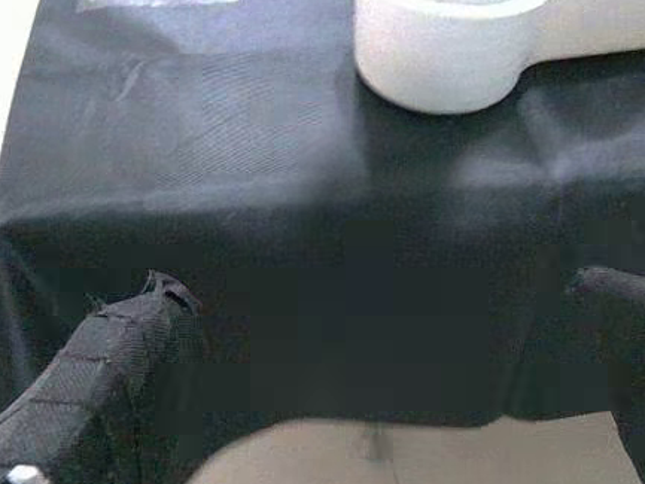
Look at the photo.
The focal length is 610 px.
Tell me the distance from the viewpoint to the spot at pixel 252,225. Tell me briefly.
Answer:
The spot at pixel 252,225 has a depth from the camera of 0.205 meters.
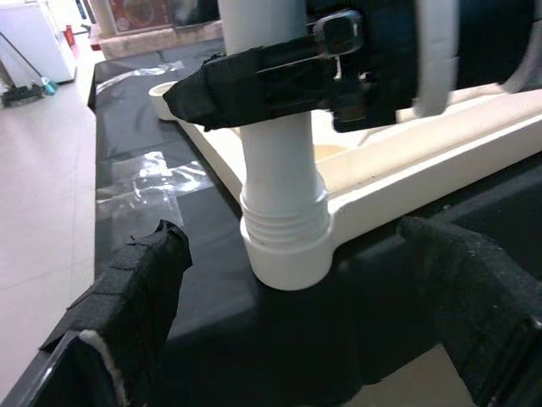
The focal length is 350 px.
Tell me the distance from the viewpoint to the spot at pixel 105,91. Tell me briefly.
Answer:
The spot at pixel 105,91 has a depth from the camera of 0.630 meters.
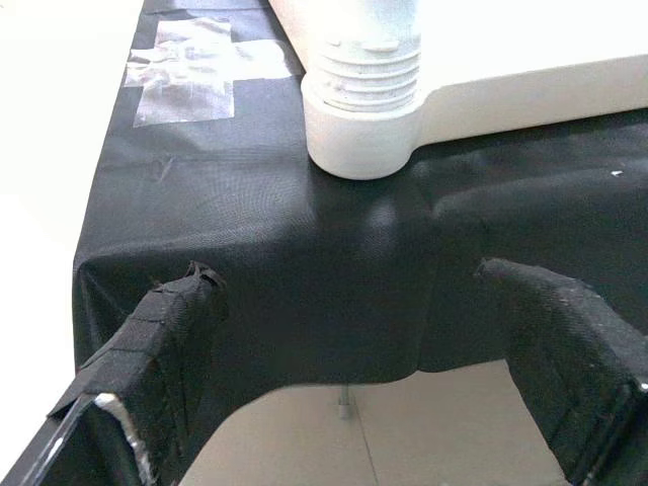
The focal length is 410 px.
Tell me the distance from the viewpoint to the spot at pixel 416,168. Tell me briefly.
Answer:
The spot at pixel 416,168 has a depth from the camera of 0.233 meters.
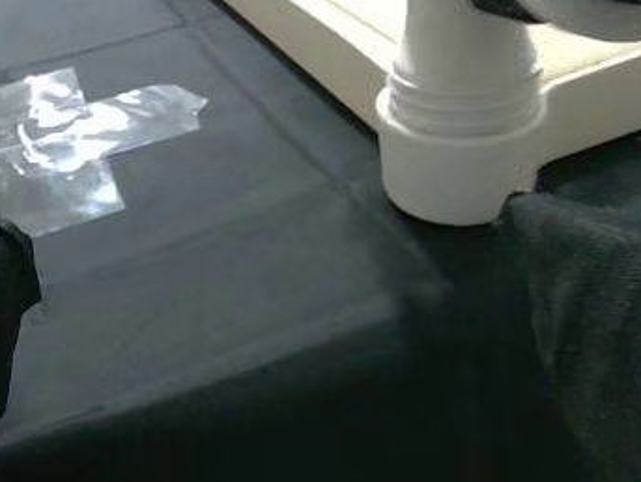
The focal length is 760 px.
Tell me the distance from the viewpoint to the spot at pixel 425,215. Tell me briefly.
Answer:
The spot at pixel 425,215 has a depth from the camera of 0.284 meters.
